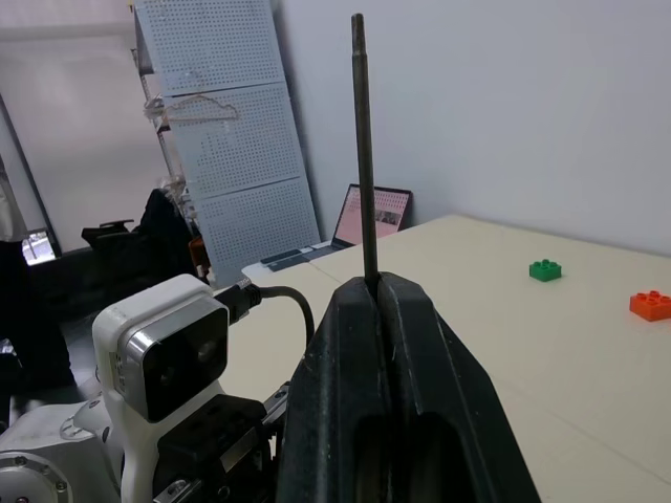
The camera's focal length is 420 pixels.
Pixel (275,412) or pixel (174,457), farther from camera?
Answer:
pixel (275,412)
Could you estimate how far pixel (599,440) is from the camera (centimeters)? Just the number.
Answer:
33.1
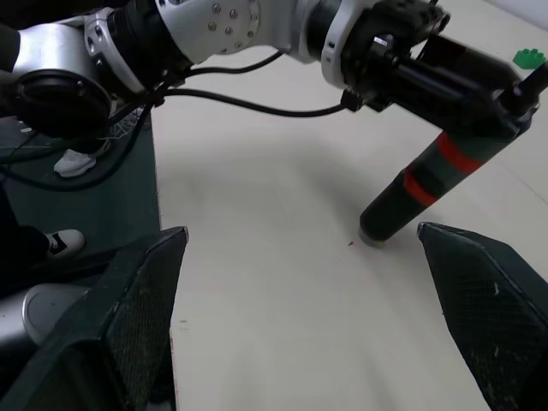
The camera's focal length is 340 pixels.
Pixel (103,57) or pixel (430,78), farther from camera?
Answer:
pixel (103,57)
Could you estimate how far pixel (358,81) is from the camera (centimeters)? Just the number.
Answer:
21.3
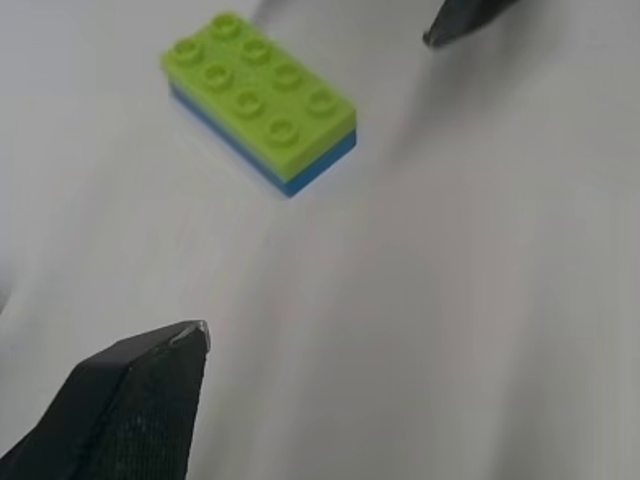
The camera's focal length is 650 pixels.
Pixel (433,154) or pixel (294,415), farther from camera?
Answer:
pixel (433,154)
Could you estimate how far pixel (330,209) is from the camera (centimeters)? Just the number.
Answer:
21.9
